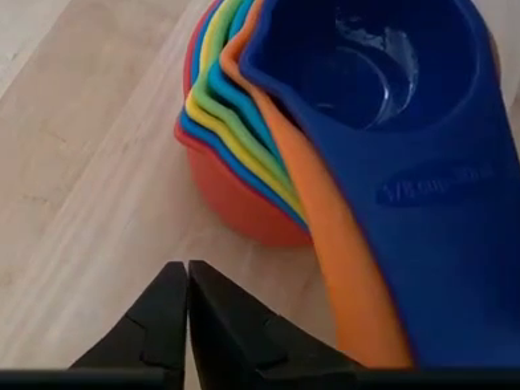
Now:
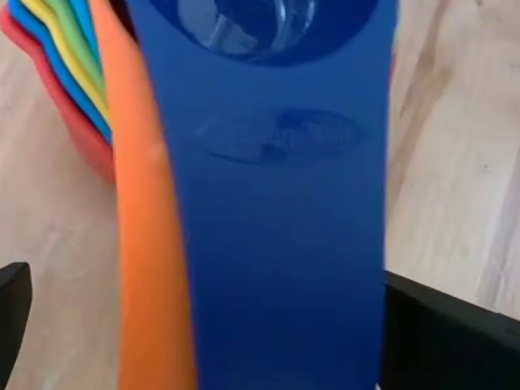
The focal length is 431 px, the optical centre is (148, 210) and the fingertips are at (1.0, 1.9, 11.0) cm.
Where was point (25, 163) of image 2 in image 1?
[160, 182]
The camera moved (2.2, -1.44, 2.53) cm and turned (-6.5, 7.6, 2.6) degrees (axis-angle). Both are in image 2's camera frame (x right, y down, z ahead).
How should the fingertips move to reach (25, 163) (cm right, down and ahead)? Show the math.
Match in image 1: (160, 182)
Lens distortion: small
Without the rotation = (160, 182) rotated by (6.5, -7.6, -2.6) degrees = (100, 133)
Parallax in x = 100 - 25 = 75 px
Pixels from centre = 100 - 148 = -48 px
Depth = (focal length * move right - pixels from centre * move ahead) / parallax = (431 * 2.2 - (-48) * 2.53) / 75 = (948.2 - (-121.44)) / 75 = 1069.64 / 75 = 14.3 cm
Right of the camera = (x - centre x) * depth / focal length = (25 - 148) * 14.3 / 431 = -4.1 cm
Down from the camera = (y - centre y) * depth / focal length = (163 - 210) * 14.3 / 431 = -1.6 cm
From the fingertips = (right, down, depth) - fingertips = (-4.1, -1.6, 14.3) - (1.0, 1.9, 11.0) = (-5.1, -3.5, 3.3) cm
If I closed now, would that point be between the fingertips? no
